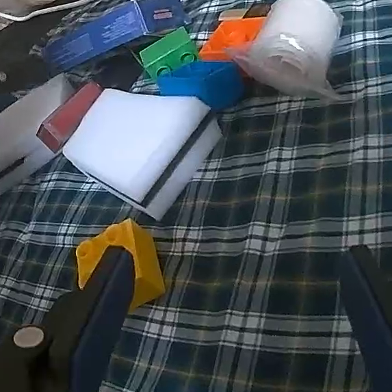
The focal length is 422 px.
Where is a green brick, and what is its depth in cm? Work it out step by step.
Location: (166, 53)
Edge pixels: (143, 69), (193, 40)
Span in pixels = √((193 − 143)² + (69 − 40)²) = 58 px
Physical span ≈ 3.3 cm
Distance from the camera = focal length × physical span / span in pixels = 422 × 3.3 / 58 = 24.0 cm
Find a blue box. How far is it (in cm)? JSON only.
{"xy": [114, 35], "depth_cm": 26.6}
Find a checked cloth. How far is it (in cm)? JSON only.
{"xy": [381, 157], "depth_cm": 16.4}
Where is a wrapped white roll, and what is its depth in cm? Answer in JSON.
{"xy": [295, 43], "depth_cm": 18.6}
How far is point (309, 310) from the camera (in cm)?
13.7
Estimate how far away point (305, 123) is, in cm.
19.5
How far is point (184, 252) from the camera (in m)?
0.177
